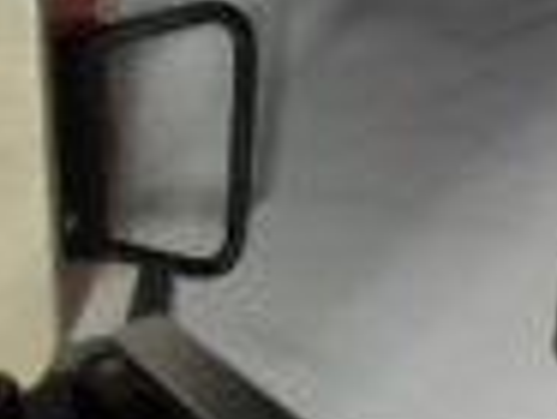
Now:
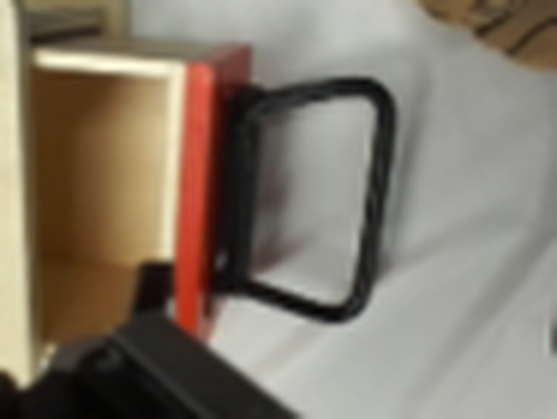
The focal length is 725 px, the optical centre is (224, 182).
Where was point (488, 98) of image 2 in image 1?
out of view
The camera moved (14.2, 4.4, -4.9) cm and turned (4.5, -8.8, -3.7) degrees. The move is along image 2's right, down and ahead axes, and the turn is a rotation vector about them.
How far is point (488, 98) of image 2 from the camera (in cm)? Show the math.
Same point in image 1: out of view, so can't triangulate
Depth ≈ 30.8 cm
